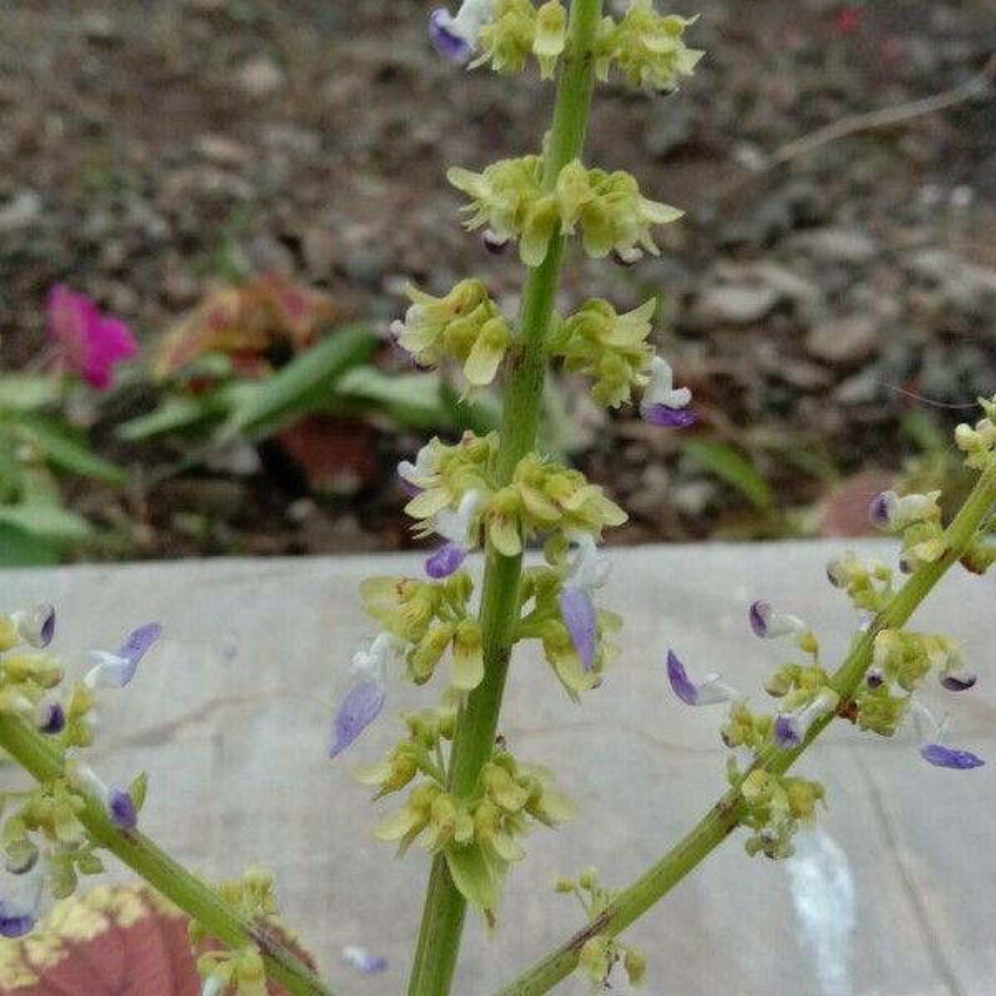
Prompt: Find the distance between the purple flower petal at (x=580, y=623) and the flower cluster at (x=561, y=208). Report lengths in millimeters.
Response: around 42 mm

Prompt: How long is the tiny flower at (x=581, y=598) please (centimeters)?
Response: around 1.4 cm

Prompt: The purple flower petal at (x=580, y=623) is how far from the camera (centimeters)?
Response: around 23.8 cm

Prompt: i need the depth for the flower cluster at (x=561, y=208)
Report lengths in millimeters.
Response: around 229 mm

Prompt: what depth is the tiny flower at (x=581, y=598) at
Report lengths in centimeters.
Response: around 23.9 cm

